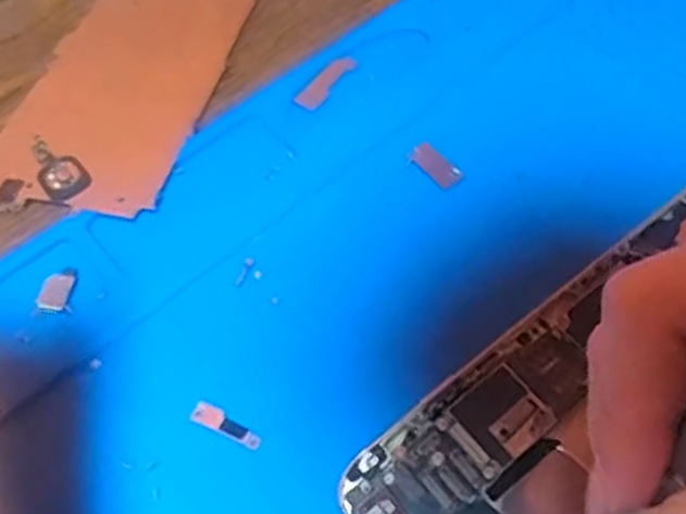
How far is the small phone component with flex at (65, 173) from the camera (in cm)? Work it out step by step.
Edges: (35, 135), (76, 196)
True size ~ 2.2 cm
Size in the image = sqrt((76 - 35)**2 + (196 - 135)**2) = 73 px
Focal length ~ 790 px
Distance from the camera = focal length * true size / size in the image = 790 * 2.2 / 73 = 23.8 cm
